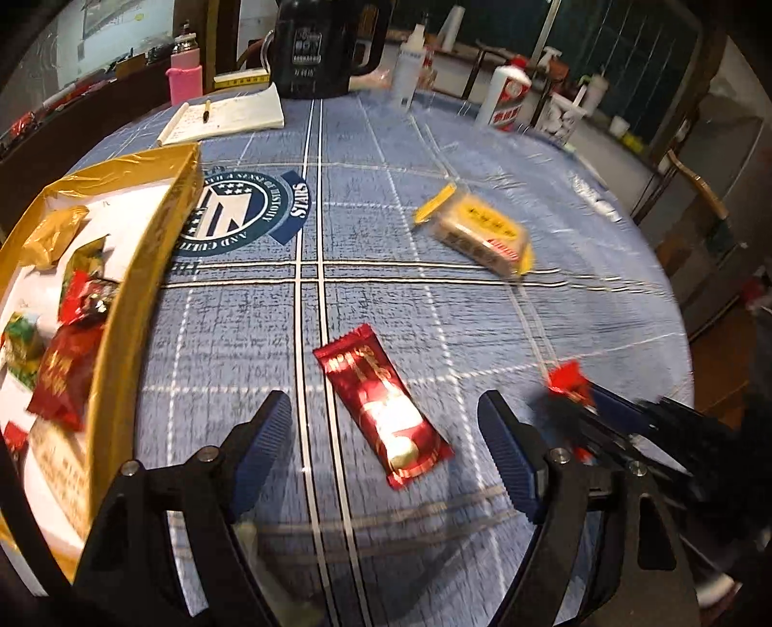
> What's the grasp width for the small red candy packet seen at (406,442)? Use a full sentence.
Measured across, the small red candy packet seen at (406,442) comes to 1.2 inches.
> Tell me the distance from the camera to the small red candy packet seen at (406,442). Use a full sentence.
Seen from the camera, the small red candy packet seen at (406,442) lies at a depth of 5.2 inches.
